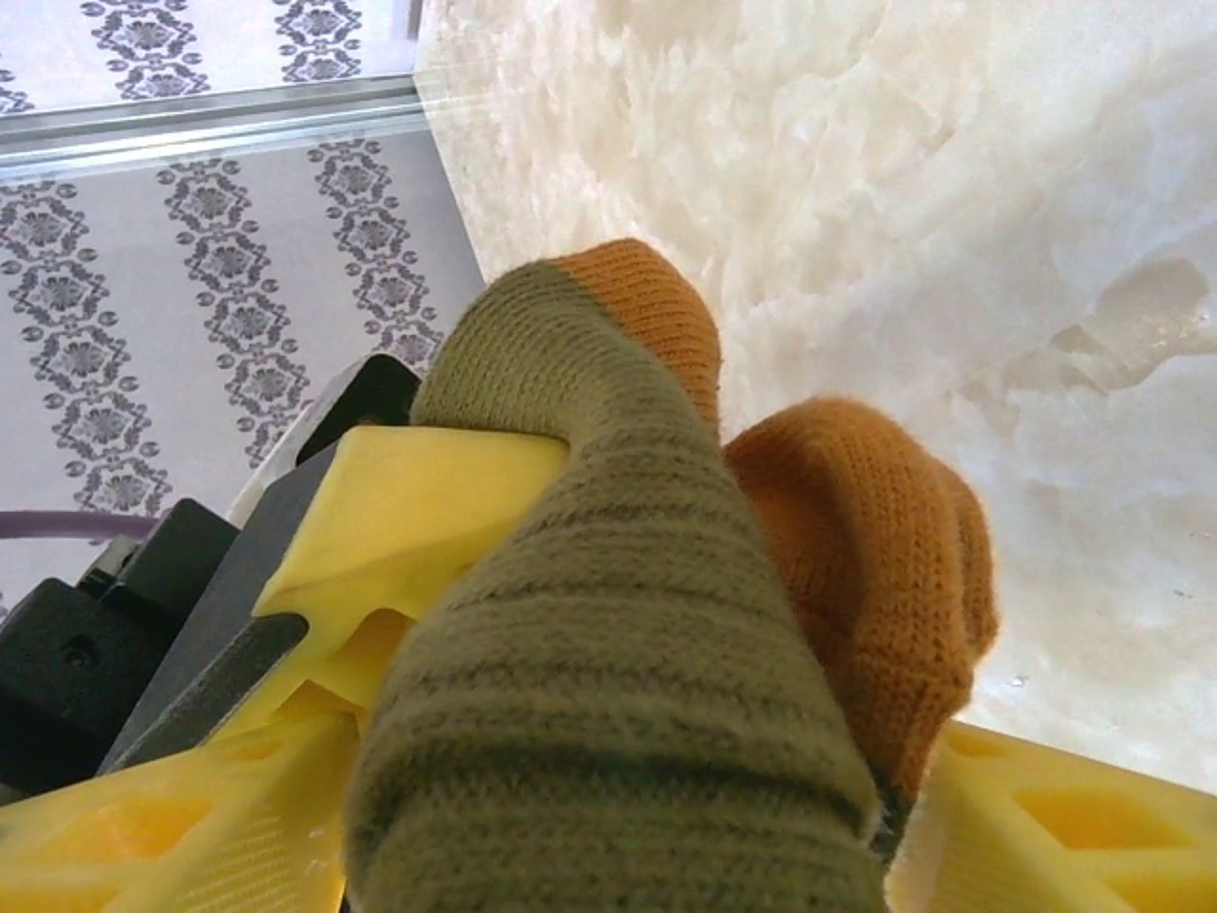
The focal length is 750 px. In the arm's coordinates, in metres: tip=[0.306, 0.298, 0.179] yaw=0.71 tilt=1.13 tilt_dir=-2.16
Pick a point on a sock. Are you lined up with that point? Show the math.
Sock: pixel (605, 727)
Where the gripper would land if it went straight down: right of the image
Offset right in the image ≈ 0.017 m, after correcting for the viewing angle (in raw pixels, the point is left of the landing spot)
Offset up in the image ≈ 0.037 m
Image right, in the arm's axes = (cos(yaw), sin(yaw)) = (cos(0.71), sin(0.71)) = (0.758, 0.652)
Image up, in the arm's axes = (-sin(yaw), cos(yaw)) = (-0.652, 0.758)
Move = offset right × image right + offset up × image up = 0.017 × (0.758, 0.652) + 0.037 × (-0.652, 0.758) = (-0.011, 0.039) m
Goal = tip + move = (0.306, 0.298) + (-0.011, 0.039) = (0.295, 0.337) m
Length of the move = √((-0.011)² + 0.039²) = 0.041 m
Lined up (within 0.02 m)? 0.041 ≥ 0.02, so no
